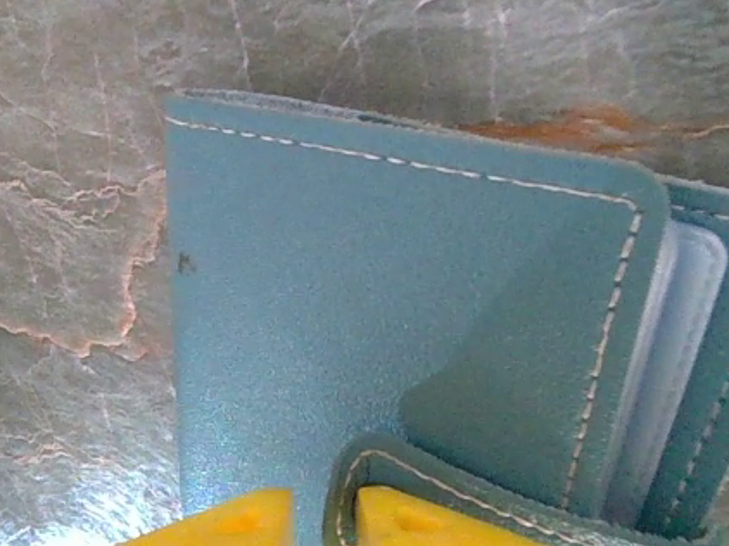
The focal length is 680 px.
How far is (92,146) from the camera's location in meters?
0.124

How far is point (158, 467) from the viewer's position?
14.9 centimetres

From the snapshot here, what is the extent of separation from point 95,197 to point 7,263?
37 millimetres

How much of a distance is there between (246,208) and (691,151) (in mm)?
57

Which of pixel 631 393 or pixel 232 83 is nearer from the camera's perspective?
pixel 631 393

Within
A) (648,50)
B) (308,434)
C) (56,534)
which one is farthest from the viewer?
(56,534)

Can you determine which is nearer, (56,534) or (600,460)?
(600,460)

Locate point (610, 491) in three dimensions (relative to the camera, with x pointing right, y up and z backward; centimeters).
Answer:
(3.1, -2.8, -8.7)

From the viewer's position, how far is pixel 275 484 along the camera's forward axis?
0.109 meters

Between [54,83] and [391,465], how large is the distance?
0.093 meters

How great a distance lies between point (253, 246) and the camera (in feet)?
0.314

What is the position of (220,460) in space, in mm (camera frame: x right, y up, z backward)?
(-25, -32, -113)

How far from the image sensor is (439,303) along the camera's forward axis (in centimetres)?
8.5

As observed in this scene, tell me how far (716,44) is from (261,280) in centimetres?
6.4

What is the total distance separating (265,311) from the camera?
98 millimetres

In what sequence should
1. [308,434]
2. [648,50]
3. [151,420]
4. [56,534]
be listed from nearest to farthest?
[648,50], [308,434], [151,420], [56,534]

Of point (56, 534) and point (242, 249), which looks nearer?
point (242, 249)

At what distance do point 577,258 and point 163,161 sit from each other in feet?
0.247

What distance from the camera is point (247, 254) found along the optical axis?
0.096 m

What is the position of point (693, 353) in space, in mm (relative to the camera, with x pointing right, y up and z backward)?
(38, -9, -80)

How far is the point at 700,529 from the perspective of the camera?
0.088 metres

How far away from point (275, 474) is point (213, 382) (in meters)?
0.018

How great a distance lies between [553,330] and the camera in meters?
0.079
